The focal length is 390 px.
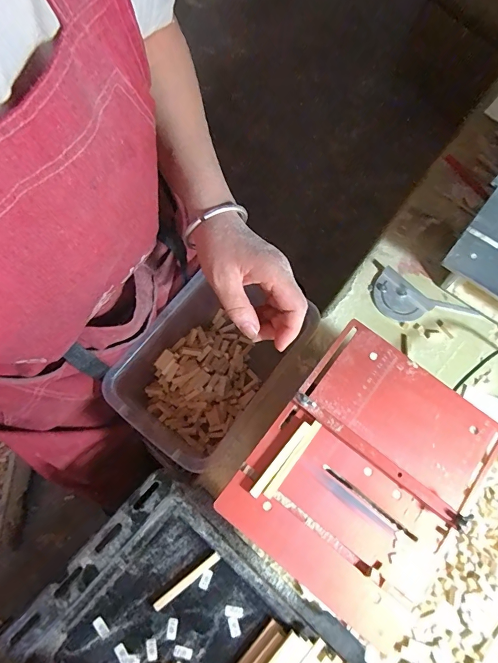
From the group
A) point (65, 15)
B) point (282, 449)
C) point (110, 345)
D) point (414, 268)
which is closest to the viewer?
point (65, 15)

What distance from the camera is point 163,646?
423 millimetres

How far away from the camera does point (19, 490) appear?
1.039 metres

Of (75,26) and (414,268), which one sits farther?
(414,268)

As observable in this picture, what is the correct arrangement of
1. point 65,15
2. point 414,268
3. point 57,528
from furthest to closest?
point 57,528 > point 414,268 > point 65,15

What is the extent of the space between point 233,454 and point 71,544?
797 millimetres

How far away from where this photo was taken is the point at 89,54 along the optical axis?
0.717 feet

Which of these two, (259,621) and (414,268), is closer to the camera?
(259,621)

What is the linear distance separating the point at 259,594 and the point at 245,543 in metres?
0.060

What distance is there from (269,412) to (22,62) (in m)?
0.420

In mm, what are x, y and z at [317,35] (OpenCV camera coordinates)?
(89, -384, 501)

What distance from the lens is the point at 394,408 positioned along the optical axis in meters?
0.395

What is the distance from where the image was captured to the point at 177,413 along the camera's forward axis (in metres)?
0.591

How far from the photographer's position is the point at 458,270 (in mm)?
478

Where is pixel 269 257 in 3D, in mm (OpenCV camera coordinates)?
(19, -67, 350)

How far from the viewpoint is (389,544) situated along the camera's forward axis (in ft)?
1.171

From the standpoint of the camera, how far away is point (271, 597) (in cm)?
44.3

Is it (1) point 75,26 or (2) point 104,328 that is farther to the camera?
(2) point 104,328

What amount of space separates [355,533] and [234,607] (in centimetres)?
18.7

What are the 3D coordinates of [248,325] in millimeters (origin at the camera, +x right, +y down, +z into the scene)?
(-1, -5, 363)

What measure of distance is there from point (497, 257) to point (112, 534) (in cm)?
56.7

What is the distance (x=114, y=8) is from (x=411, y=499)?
0.441 metres

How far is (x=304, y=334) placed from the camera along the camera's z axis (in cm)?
53.1
